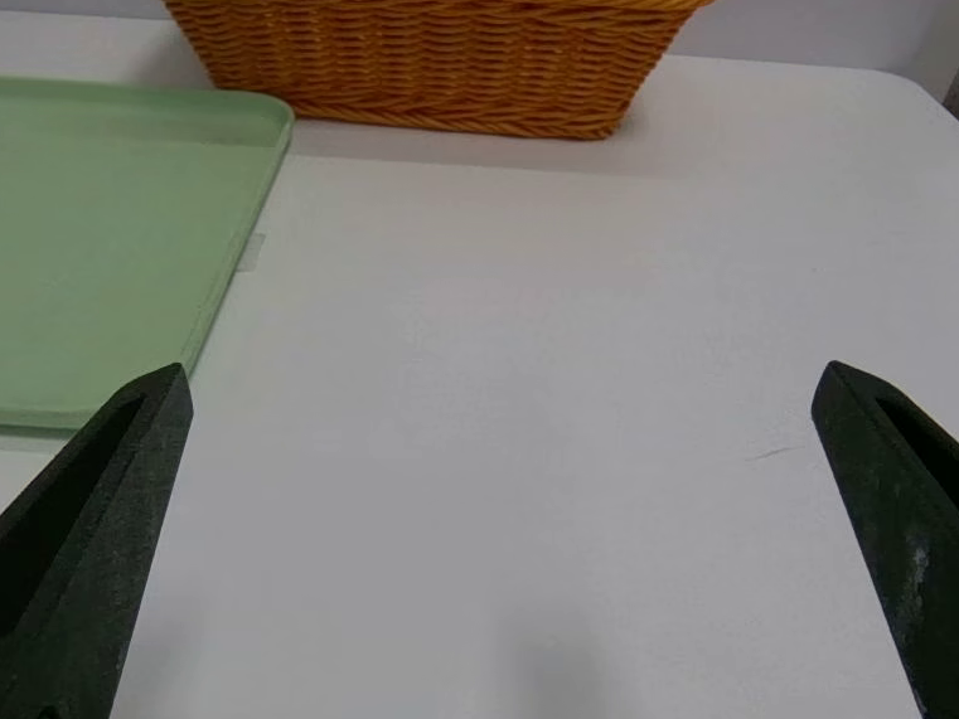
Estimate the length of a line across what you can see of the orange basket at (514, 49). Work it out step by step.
Real size ≈ 23.9 cm
Edges: (197, 52), (662, 52)
Size in the image = 662 − 197 = 465 px
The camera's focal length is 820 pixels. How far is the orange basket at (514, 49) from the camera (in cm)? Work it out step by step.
Depth = focal length × real size ÷ size in the image = 820 × 23.9 ÷ 465 = 42.1 cm
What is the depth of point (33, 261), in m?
0.332
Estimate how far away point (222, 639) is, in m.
0.209
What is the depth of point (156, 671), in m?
0.202
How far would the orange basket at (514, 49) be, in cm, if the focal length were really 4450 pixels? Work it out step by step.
Depth = focal length × real size ÷ size in the image = 4450 × 23.9 ÷ 465 = 228.7 cm
